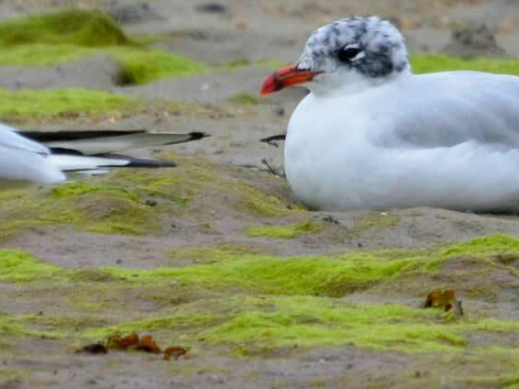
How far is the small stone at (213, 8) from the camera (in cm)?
1240.6
